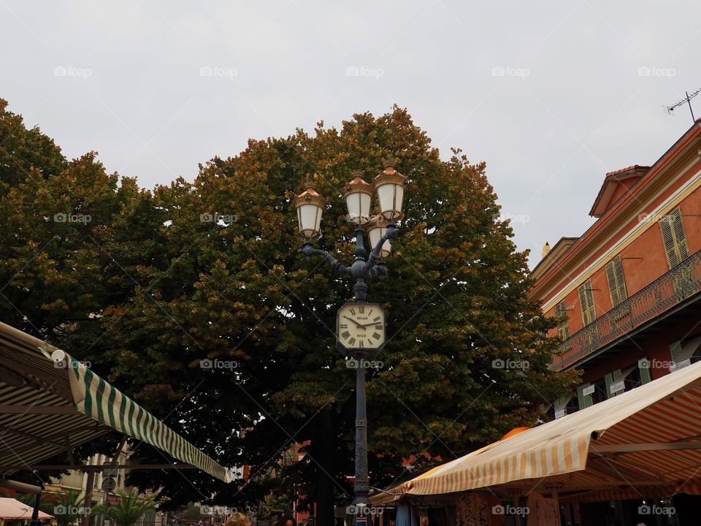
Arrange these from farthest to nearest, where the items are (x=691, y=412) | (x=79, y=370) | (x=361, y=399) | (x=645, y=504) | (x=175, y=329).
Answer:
(x=645, y=504) > (x=175, y=329) > (x=361, y=399) > (x=691, y=412) > (x=79, y=370)

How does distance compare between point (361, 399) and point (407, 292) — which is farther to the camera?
point (407, 292)

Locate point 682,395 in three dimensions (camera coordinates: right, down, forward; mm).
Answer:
(2367, 945, 4230)

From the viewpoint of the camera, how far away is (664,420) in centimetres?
456

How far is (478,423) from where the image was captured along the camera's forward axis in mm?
14281

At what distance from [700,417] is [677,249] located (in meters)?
13.9

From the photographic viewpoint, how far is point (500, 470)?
4.83 metres

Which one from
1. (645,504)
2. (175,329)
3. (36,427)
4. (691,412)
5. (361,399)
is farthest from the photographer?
(645,504)

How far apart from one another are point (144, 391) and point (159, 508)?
16.2 feet

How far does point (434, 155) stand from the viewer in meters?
18.0

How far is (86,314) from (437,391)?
944 cm

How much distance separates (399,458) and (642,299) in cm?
870

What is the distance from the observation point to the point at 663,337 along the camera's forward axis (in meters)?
17.0

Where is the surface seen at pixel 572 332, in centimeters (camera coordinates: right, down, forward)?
(897, 282, 2400)

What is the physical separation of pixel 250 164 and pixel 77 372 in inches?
574

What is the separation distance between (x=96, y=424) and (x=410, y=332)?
9.29 metres

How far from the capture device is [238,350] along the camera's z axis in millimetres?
14688

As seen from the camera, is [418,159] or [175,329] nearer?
[175,329]

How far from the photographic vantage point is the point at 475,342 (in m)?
15.2

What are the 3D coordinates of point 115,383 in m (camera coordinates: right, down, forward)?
(-6.11, 3.11, 15.38)

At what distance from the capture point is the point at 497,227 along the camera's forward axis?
17406mm

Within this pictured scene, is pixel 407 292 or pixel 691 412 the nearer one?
pixel 691 412

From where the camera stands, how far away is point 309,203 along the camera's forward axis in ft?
31.0
